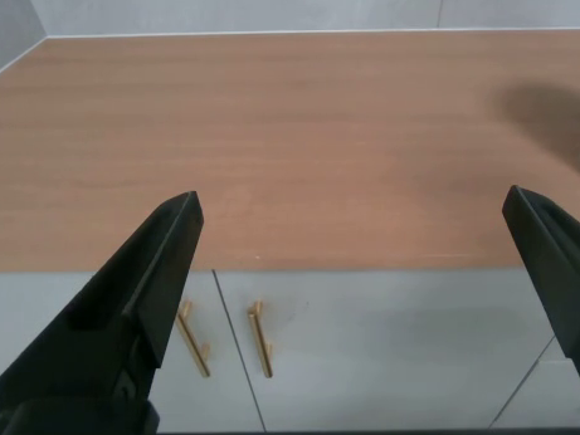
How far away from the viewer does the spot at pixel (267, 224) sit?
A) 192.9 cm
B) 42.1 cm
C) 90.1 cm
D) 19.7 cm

B) 42.1 cm

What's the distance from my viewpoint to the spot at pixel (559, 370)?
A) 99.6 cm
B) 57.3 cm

B) 57.3 cm

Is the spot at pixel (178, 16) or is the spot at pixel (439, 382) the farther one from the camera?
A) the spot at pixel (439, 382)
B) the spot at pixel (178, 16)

B) the spot at pixel (178, 16)

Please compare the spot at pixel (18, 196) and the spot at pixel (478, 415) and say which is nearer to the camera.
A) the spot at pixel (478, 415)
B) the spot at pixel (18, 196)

B) the spot at pixel (18, 196)

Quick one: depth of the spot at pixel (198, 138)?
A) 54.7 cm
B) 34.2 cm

A) 54.7 cm

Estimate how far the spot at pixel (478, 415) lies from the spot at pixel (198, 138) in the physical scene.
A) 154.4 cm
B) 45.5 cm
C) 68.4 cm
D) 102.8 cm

C) 68.4 cm

